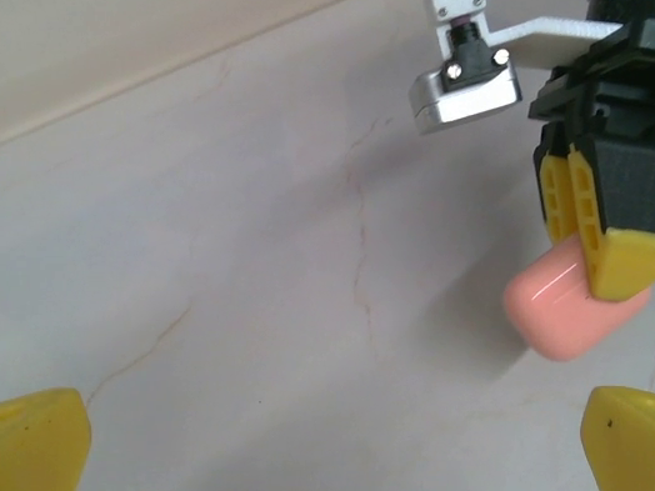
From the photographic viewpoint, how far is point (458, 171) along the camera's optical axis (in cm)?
36.7

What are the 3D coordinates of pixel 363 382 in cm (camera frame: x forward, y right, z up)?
(26.0, 1.9, -7.2)

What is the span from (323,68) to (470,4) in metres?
0.324

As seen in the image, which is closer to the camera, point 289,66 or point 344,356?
point 344,356

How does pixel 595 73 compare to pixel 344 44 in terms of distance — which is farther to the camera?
pixel 344 44

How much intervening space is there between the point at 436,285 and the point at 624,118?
5.59 inches

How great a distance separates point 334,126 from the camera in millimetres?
418

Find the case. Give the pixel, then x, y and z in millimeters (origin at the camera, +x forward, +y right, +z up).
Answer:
(564, 304), at (209, 101, -25)

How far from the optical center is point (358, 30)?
1.767 feet

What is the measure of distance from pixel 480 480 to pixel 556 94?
178mm

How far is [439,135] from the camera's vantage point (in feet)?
1.306

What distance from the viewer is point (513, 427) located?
23.8 centimetres

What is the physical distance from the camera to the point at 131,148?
423mm

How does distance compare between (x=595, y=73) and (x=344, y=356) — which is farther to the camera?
(x=344, y=356)

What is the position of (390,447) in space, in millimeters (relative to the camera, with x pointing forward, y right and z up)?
(237, 30, -97)

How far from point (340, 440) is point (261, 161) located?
0.757 feet

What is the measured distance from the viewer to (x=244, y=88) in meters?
0.474

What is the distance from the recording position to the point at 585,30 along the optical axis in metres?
0.188
